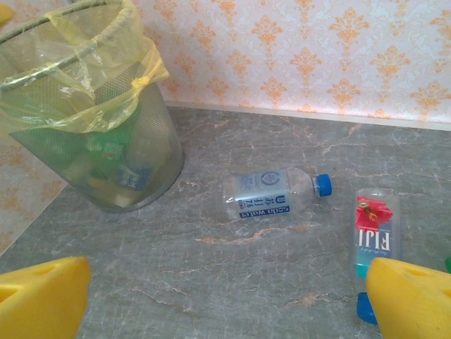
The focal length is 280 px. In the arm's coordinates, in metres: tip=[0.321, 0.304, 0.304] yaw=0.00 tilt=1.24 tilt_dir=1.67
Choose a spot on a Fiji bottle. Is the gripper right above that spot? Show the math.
Fiji bottle: pixel (373, 236)
Spot straight below the gripper: below the image
Offset right in the image ≈ 0.114 m
Offset up in the image ≈ 0.126 m
Image right, in the arm's axes = (cos(yaw), sin(yaw)) = (cos(0.00), sin(0.00)) = (1.000, 0.000)
Image up, in the arm's axes = (-sin(yaw), cos(yaw)) = (0.000, 1.000)
Move = offset right × image right + offset up × image up = 0.114 × (1.000, 0.000) + 0.126 × (0.000, 1.000) = (0.114, 0.126) m
Goal = tip + move = (0.321, 0.304) + (0.114, 0.126) = (0.435, 0.430) m
Distance to move = √(0.114² + 0.126²) = 0.170 m
Lined up (within 0.02 m)? 0.170 ≥ 0.02, so no
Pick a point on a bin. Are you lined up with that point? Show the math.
Bin: pixel (91, 119)
Spot straight below the gripper: below the image
Offset right in the image ≈ -0.194 m
Offset up in the image ≈ 0.239 m
Image right, in the arm's axes = (cos(yaw), sin(yaw)) = (cos(0.00), sin(0.00)) = (1.000, 0.000)
Image up, in the arm's axes = (-sin(yaw), cos(yaw)) = (0.000, 1.000)
Move = offset right × image right + offset up × image up = -0.194 × (1.000, 0.000) + 0.239 × (0.000, 1.000) = (-0.194, 0.239) m
Goal = tip + move = (0.321, 0.304) + (-0.194, 0.239) = (0.127, 0.543) m
Distance to move = √((-0.194)² + 0.239²) = 0.308 m
Lined up (within 0.02 m)? 0.308 ≥ 0.02, so no
